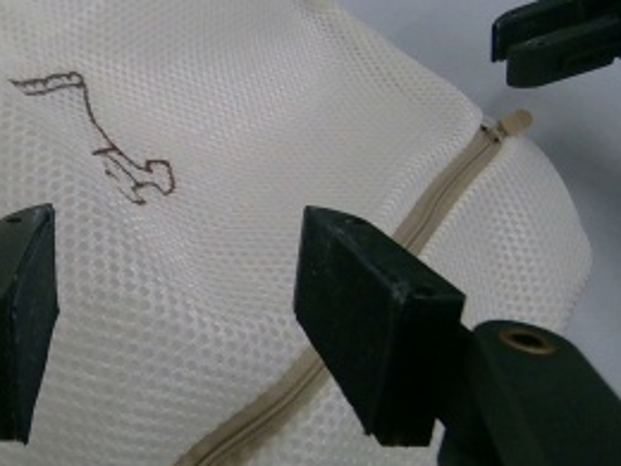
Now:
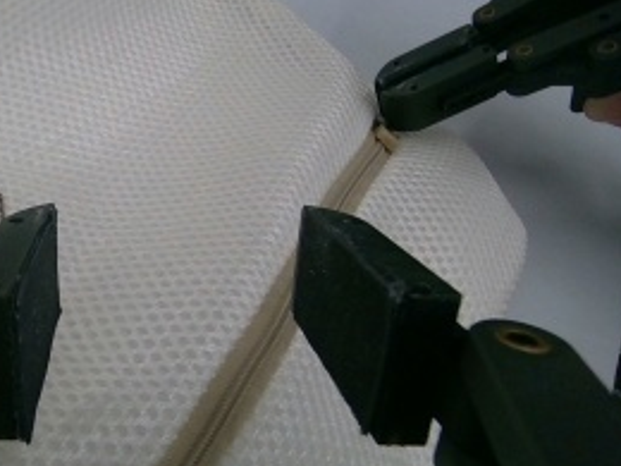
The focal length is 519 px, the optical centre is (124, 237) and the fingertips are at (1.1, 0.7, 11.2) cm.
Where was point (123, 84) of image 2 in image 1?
[253, 94]
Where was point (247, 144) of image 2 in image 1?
[351, 151]
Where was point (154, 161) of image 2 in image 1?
[278, 155]
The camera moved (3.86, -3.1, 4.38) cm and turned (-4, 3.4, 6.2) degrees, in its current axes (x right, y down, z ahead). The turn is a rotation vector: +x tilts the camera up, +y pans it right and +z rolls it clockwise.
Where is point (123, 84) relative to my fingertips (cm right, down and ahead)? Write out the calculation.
Same point in image 1: (253, 94)
Lens distortion: small
Corrected for the turn = (253, 94) rotated by (4, -3.4, -6.2) degrees = (205, 45)
Parallax in x = 205 - 123 = 82 px
Pixels from centre = 205 - 124 = 81 px
Depth = (focal length × move right - pixels from centre × move ahead) / parallax = (519 × 3.86 - 81 × 4.38) / 82 = (2003.34 - 354.78) / 82 = 1648.56 / 82 = 20.1 cm
Right of the camera = (x - centre x) × depth / focal length = (123 - 124) × 20.1 / 519 = 0.0 cm
Down from the camera = (y - centre y) × depth / focal length = (84 - 237) × 20.1 / 519 = -5.9 cm
Offset = (right, down, depth) - fingertips = (0.0, -5.9, 20.1) - (1.1, 0.7, 11.2) = (-1.1, -6.6, 8.9) cm
Is that point where the fingertips would close? no
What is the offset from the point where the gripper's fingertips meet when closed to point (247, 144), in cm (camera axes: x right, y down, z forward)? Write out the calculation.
Same point in image 1: (351, 151)
Lens distortion: small
Corrected for the turn = (351, 151) rotated by (4, -3.4, -6.2) degrees = (306, 93)
Parallax in x = 306 - 247 = 59 px
Pixels from centre = 306 - 124 = 182 px
Depth = (focal length × move right - pixels from centre × move ahead) / parallax = (519 × 3.86 - 182 × 4.38) / 59 = (2003.34 - 797.16) / 59 = 1206.18 / 59 = 20.4 cm
Right of the camera = (x - centre x) × depth / focal length = (247 - 124) × 20.4 / 519 = 4.8 cm
Down from the camera = (y - centre y) × depth / focal length = (144 - 237) × 20.4 / 519 = -3.7 cm
Offset = (right, down, depth) - fingertips = (4.8, -3.7, 20.4) - (1.1, 0.7, 11.2) = (3.7, -4.4, 9.2) cm
Is that point where the fingertips would close? no
